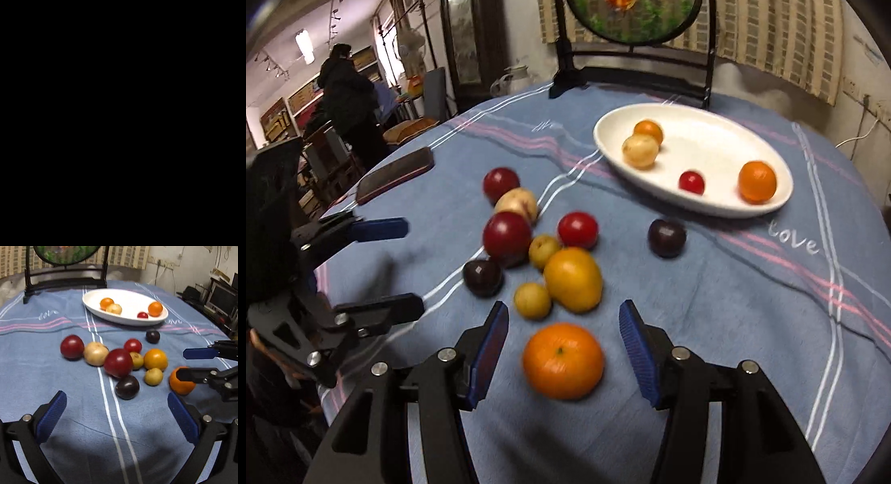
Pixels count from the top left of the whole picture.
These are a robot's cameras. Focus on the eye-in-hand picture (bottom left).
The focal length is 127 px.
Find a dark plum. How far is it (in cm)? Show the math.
Location: (127, 387)
Endpoints: (119, 398), (135, 377)
Size in pixels = sqrt((135 - 119)^2 + (398 - 377)^2) = 26 px
Real size: about 3.2 cm
Depth = focal length * real size / size in pixels = 127 * 3.2 / 26 = 15.6 cm
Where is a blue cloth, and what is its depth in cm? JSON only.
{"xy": [13, 373], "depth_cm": 15.3}
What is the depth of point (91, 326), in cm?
27.3
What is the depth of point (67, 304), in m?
0.349
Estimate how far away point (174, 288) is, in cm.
123.4
